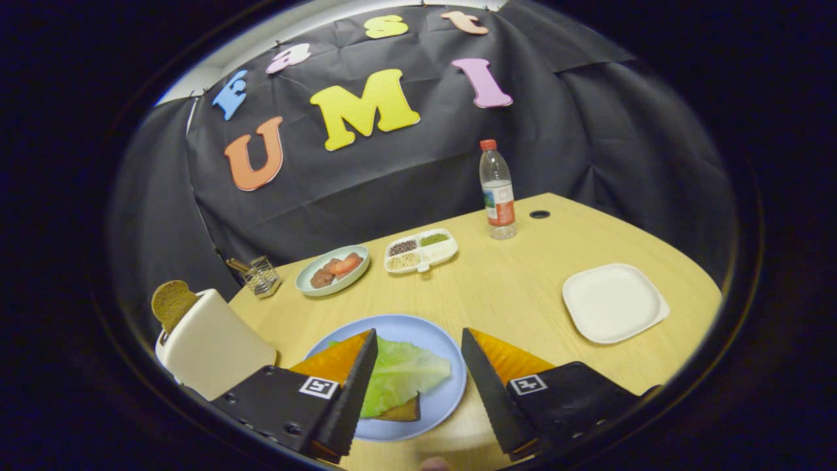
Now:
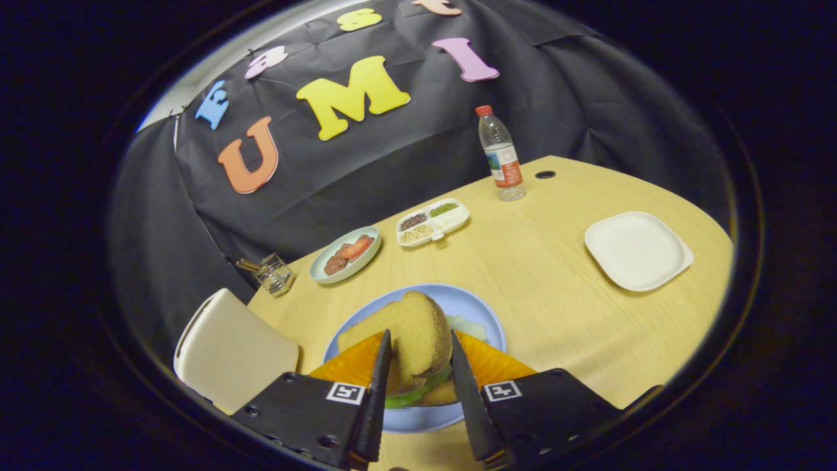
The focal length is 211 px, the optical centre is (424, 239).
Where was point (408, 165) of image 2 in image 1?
[407, 187]
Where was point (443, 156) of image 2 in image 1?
[443, 182]
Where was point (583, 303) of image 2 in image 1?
[547, 350]
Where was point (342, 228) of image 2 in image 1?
[334, 242]
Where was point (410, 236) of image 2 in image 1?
[398, 263]
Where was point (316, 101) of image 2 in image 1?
[328, 109]
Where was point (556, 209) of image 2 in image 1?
[543, 252]
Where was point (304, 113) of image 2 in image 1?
[314, 119]
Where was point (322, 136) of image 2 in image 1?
[328, 146]
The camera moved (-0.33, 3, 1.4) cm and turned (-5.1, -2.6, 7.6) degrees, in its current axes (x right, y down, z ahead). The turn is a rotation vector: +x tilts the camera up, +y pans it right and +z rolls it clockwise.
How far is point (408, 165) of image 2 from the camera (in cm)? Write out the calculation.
Same point in image 1: (407, 187)
Lens distortion: too large to triangulate
Estimated depth ≈ 69.5 cm
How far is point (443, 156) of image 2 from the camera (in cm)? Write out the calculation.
Same point in image 1: (443, 182)
Lens distortion: too large to triangulate
Estimated depth ≈ 69.7 cm
